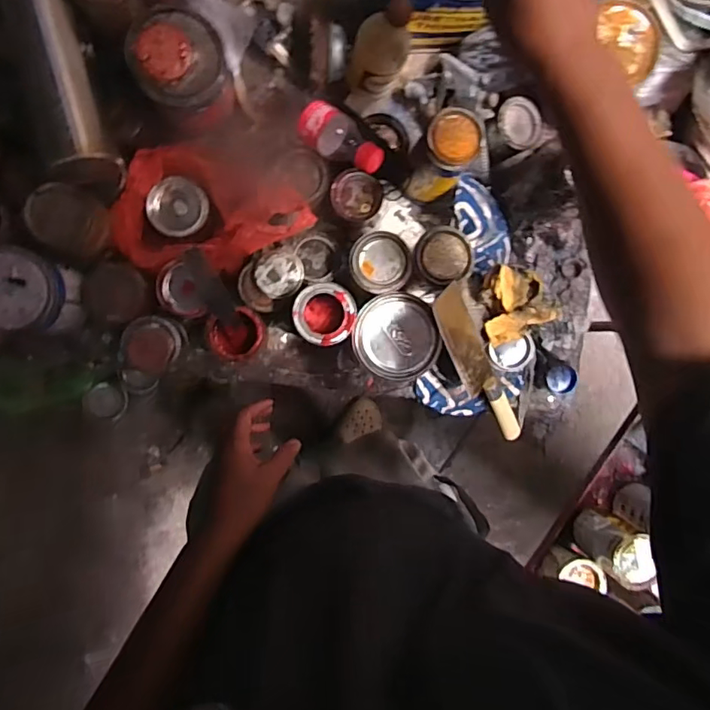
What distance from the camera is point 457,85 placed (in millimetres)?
661

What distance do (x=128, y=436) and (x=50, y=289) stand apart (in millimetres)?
912

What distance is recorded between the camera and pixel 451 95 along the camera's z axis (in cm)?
67.7

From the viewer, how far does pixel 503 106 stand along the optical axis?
666 mm

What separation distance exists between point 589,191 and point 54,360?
1.324 m

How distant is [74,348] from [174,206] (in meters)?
0.255

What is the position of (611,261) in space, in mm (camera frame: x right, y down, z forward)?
(187, -68, 386)

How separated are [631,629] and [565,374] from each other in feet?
1.713

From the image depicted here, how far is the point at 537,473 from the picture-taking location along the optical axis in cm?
147.2

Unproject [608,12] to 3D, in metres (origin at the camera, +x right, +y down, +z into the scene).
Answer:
(0.297, -0.401, 0.620)

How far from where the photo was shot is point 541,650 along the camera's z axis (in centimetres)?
28.3

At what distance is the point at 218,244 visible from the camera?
67.2 centimetres

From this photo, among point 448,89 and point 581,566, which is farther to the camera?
point 581,566

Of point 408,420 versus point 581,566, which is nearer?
point 581,566

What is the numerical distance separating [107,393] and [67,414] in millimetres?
183

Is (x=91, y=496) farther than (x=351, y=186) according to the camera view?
Yes

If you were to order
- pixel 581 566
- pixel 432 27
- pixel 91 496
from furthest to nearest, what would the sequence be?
1. pixel 91 496
2. pixel 581 566
3. pixel 432 27

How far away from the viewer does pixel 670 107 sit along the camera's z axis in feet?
4.215

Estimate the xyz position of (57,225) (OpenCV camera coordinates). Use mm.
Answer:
(-327, -143, 582)

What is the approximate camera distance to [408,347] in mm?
620

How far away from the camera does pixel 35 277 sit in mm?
590

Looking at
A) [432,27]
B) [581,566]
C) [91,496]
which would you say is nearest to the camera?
[432,27]

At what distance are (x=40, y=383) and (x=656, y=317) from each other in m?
1.407
